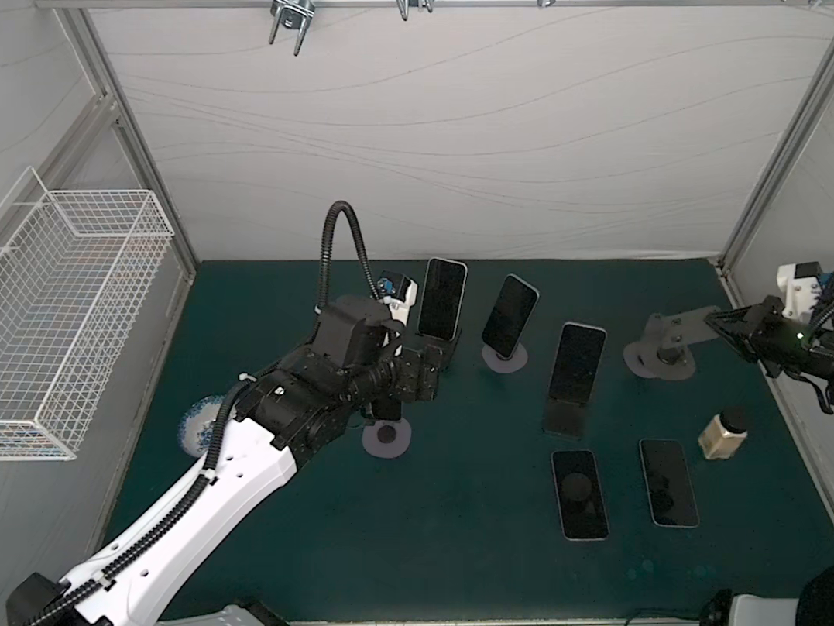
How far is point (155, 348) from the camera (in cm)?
116.1
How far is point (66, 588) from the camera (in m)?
0.403
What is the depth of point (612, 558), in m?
0.850
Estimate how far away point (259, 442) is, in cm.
48.5
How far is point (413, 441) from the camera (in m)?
0.969
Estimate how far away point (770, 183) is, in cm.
109.8
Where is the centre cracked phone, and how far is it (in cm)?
(574, 470), 93.9 cm
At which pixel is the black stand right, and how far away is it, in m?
(557, 421), 1.011 m
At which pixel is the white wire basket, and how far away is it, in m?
(17, 355), 0.695 m
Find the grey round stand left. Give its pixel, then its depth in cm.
(385, 438), 97.8 cm
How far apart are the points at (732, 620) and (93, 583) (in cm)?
65.7
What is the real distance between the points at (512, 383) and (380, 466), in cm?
29.7
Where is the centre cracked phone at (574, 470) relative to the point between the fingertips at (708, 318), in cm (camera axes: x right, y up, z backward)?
-15.6, -25.3, -14.0
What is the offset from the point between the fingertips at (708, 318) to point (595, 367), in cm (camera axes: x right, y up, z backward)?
-12.4, -8.1, -13.4
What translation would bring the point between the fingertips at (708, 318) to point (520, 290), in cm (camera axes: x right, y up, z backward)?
-24.0, 4.8, -17.6
